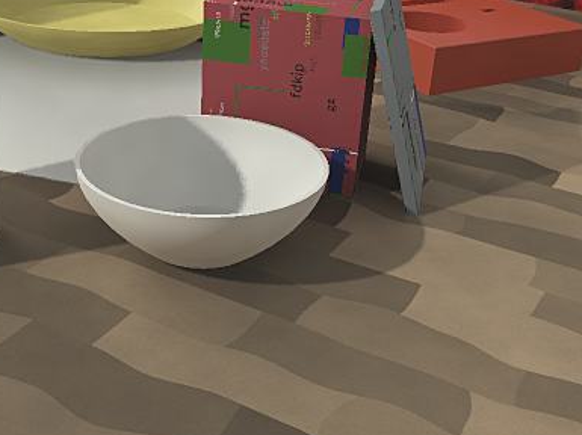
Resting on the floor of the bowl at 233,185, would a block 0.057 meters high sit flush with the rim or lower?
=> No
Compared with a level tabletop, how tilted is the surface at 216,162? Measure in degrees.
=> Approx. 53°
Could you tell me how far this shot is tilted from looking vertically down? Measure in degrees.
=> Approx. 63°
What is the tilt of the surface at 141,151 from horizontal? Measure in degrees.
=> Approx. 61°
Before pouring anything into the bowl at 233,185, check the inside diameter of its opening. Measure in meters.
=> Approx. 0.084 meters
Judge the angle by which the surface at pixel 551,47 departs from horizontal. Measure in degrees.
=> Approx. 90°
